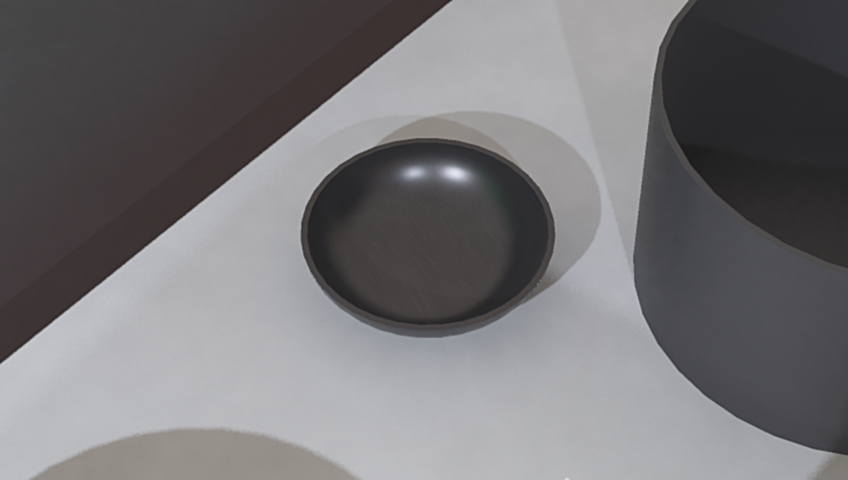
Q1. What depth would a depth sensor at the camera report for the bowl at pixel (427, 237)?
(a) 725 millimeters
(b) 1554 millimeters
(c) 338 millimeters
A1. (a)

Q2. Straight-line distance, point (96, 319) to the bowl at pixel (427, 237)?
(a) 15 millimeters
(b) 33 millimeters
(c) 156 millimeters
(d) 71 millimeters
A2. (c)

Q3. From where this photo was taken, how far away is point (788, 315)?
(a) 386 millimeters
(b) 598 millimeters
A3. (b)

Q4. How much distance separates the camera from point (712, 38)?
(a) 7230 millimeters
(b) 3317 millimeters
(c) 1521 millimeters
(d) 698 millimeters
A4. (d)

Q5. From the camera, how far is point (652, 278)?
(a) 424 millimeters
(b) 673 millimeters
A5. (b)

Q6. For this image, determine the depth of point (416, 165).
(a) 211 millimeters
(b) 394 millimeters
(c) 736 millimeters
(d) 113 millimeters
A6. (c)

